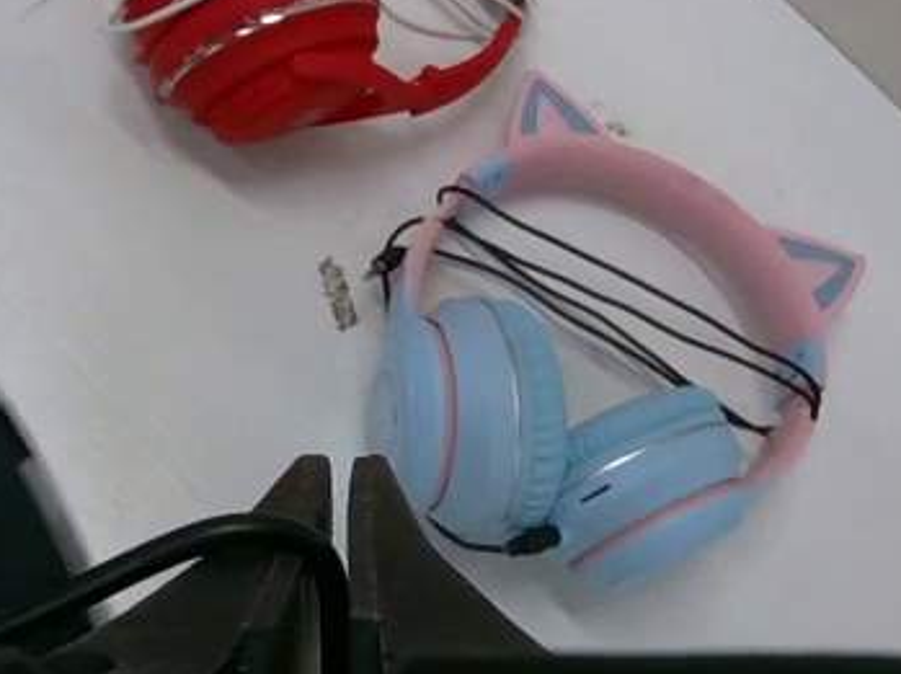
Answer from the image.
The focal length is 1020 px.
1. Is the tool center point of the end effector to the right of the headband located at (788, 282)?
no
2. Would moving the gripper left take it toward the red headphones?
yes
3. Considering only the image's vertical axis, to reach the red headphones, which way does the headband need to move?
up
